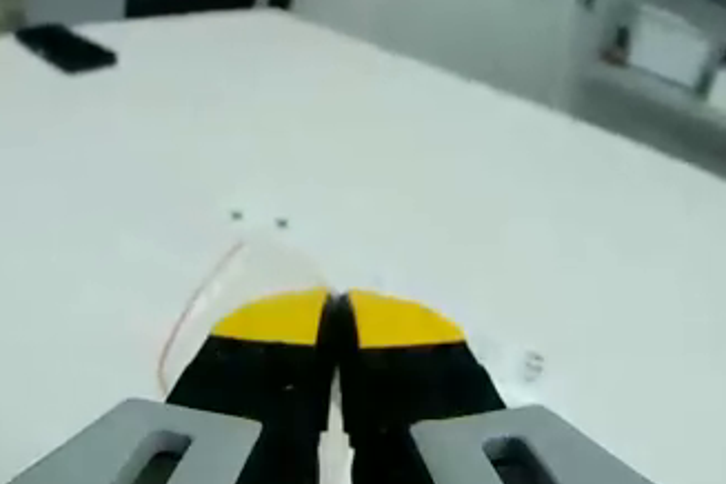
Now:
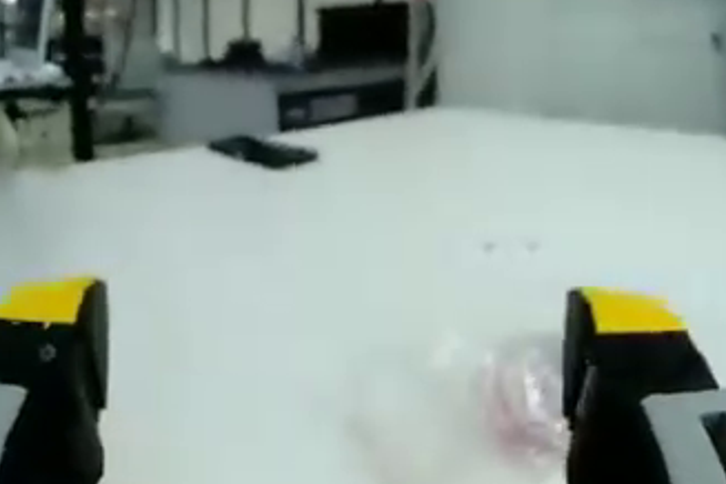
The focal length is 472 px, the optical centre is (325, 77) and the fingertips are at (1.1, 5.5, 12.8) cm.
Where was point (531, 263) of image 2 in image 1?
[275, 243]
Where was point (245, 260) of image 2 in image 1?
[3, 192]
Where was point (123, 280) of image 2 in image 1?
out of view
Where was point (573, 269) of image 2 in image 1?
[321, 260]
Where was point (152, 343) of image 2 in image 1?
out of view
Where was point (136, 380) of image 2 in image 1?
out of view
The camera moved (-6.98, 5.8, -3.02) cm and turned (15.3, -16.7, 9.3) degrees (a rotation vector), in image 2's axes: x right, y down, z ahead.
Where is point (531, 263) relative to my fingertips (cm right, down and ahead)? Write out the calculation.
In image 1: (275, 243)
Lens distortion: too large to triangulate
Depth ≈ 30.6 cm
Right of the camera ≈ 15.3 cm
Down from the camera ≈ 13.7 cm
Offset = (right, down, depth) − fingertips = (15.3, 13.7, 30.6) − (1.1, 5.5, 12.8) = (14.2, 8.2, 17.8) cm
Would closing now pinch that exact spot? no
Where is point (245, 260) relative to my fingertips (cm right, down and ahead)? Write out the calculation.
In image 1: (3, 192)
Lens distortion: too large to triangulate
Depth ≈ 33.1 cm
Right of the camera ≈ -6.0 cm
Down from the camera ≈ 13.7 cm
Offset = (right, down, depth) − fingertips = (-6.0, 13.7, 33.1) − (1.1, 5.5, 12.8) = (-7.1, 8.2, 20.3) cm
Would closing now pinch that exact spot? no
